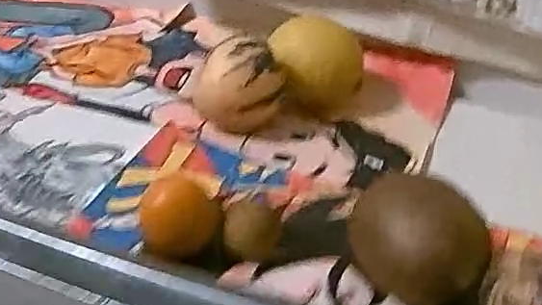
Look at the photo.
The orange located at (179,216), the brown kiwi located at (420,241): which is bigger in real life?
The brown kiwi
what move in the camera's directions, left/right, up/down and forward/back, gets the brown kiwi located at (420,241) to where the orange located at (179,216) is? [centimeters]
Left 9.7 cm, then up 1.0 cm, then forward 1.6 cm
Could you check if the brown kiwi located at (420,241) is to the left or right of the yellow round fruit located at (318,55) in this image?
Right
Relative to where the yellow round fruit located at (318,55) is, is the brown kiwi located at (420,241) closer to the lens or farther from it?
Closer
